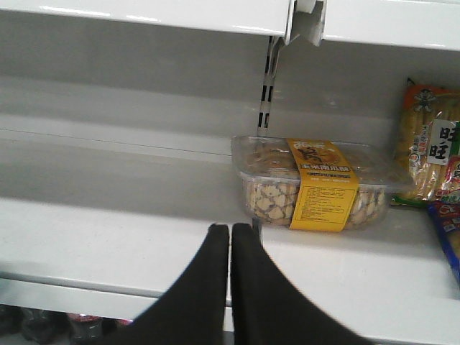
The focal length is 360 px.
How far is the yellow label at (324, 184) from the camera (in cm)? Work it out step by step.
True size ≈ 7.3 cm
Edge pixels: (299, 185), (358, 184)
Apparent size = sqrt((358 - 299)^2 + (185 - 184)^2) = 59 px
Distance = focal length * true size / apparent size = 360 * 7.3 / 59 = 44.5 cm
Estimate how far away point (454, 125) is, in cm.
55.8
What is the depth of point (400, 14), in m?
0.225
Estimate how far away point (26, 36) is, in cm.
63.0
